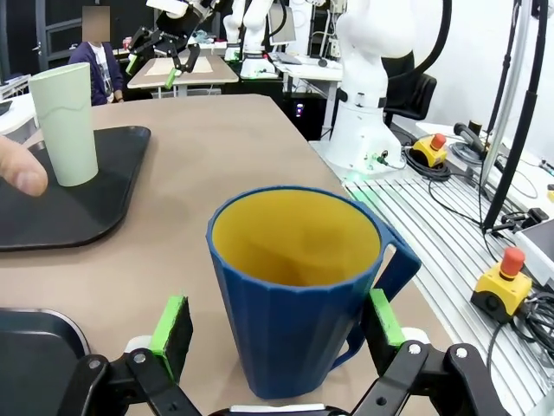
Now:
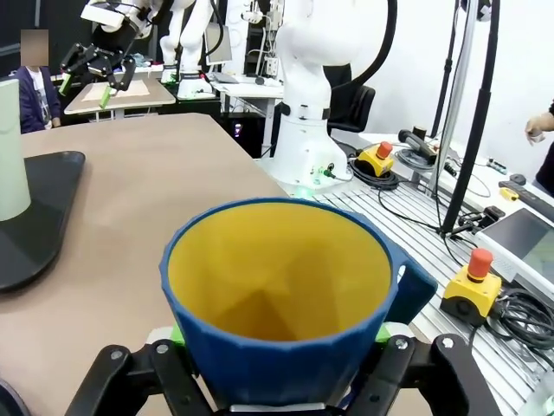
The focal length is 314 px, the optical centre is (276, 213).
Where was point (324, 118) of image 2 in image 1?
[380, 106]
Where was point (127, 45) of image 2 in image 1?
[191, 31]
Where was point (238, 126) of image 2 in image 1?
[300, 107]
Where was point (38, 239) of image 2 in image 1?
[106, 204]
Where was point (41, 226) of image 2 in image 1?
[108, 193]
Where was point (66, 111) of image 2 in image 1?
[129, 85]
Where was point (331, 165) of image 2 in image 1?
[385, 152]
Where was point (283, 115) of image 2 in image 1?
[340, 101]
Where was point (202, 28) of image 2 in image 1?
[266, 9]
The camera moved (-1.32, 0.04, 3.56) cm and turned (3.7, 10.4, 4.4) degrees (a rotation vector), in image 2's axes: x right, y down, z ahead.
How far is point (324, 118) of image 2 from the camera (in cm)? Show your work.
In image 1: (380, 106)
Lens distortion: too large to triangulate
Depth ≈ 69.1 cm
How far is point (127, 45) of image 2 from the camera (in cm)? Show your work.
In image 1: (191, 31)
Lens distortion: too large to triangulate
Depth ≈ 48.4 cm
